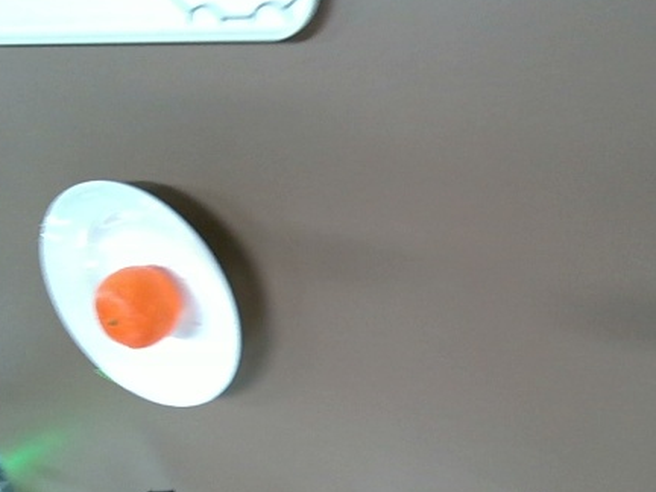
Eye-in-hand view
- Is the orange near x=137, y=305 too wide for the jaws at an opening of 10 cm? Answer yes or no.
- No
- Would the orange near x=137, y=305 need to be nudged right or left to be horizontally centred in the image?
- Right
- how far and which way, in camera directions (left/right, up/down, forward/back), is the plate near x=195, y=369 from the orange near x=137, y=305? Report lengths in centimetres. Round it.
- Right 3 cm, down 6 cm, forward 5 cm
